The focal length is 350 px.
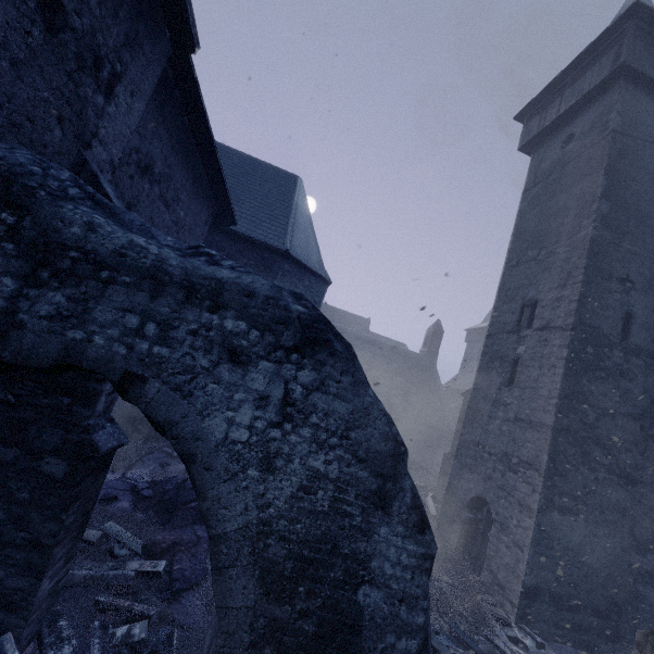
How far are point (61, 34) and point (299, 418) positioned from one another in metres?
3.95

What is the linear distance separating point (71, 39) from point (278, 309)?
10.9ft

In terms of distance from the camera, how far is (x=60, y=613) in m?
3.83

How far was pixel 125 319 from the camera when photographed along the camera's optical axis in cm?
231

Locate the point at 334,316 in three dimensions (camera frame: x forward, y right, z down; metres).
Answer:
(46.42, 0.92, -1.42)

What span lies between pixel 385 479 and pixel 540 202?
11874mm

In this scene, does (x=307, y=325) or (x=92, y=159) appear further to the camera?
(x=92, y=159)

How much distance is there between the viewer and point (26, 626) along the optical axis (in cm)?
334

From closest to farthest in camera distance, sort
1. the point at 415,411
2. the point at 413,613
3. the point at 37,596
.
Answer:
the point at 413,613
the point at 37,596
the point at 415,411

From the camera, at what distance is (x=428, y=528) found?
2389 millimetres

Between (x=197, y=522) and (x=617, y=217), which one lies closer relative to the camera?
(x=197, y=522)

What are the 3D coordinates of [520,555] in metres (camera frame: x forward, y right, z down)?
(7.40, 4.08, 4.81)

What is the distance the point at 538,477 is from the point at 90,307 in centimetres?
883

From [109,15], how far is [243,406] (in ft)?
13.9

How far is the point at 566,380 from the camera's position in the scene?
7891 millimetres

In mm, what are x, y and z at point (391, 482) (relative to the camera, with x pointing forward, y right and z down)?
(2289, 421, 1016)

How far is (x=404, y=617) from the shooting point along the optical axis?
218 cm

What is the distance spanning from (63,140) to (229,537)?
13.2 feet

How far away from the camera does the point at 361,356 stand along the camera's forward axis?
3171cm

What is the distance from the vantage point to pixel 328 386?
2.35 meters

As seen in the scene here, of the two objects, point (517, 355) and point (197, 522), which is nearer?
point (197, 522)

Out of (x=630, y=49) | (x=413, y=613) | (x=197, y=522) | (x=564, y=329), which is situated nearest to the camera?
(x=413, y=613)

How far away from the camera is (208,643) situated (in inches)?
91.0
